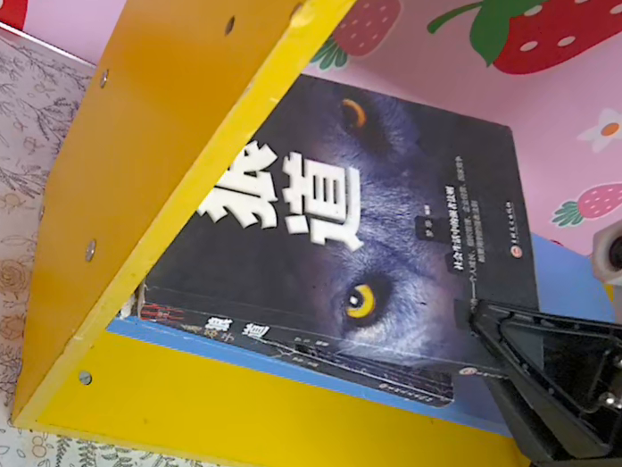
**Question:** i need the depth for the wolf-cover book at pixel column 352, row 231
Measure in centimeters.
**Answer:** Around 33 centimeters.

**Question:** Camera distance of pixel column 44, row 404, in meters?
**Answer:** 0.33 meters.

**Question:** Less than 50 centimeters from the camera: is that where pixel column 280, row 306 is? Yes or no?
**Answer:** Yes.

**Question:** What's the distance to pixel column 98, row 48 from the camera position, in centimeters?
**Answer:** Around 60 centimeters.

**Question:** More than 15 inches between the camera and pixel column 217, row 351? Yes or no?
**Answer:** No.

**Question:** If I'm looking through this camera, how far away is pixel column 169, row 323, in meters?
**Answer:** 0.28 meters from the camera.

